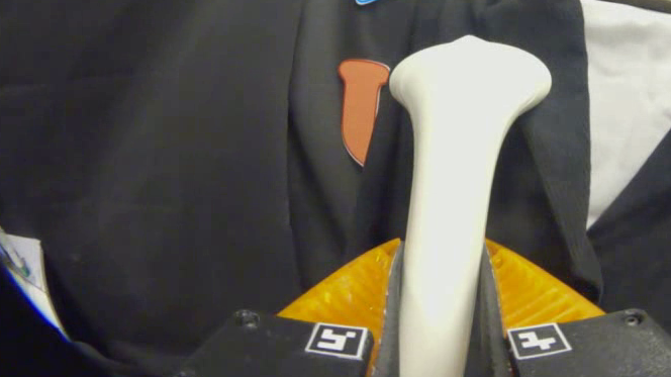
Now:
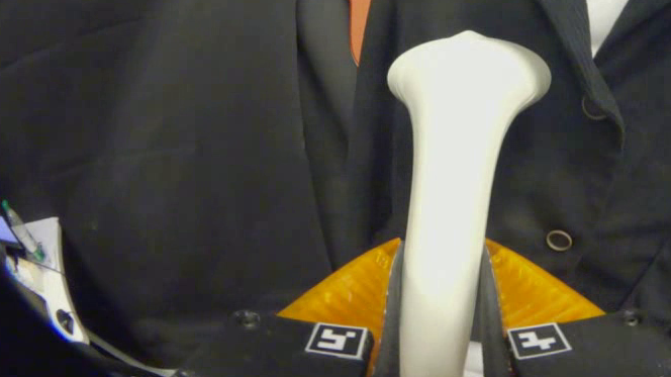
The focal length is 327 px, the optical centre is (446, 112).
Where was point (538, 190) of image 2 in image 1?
hidden
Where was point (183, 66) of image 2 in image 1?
[173, 129]
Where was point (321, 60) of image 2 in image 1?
[312, 140]
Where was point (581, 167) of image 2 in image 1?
hidden
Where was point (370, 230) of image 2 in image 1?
hidden
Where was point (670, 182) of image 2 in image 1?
hidden
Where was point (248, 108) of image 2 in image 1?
[235, 178]
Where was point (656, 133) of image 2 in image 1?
[630, 293]
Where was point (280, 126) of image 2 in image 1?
[266, 198]
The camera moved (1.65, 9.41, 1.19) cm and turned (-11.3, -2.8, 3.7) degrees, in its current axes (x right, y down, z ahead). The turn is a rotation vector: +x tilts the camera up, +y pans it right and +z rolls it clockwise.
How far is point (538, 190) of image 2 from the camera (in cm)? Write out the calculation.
In image 1: hidden, so can't triangulate
Depth ≈ 23.0 cm
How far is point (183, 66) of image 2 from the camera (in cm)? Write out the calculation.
In image 1: (173, 129)
Lens distortion: too large to triangulate
Depth ≈ 54.9 cm
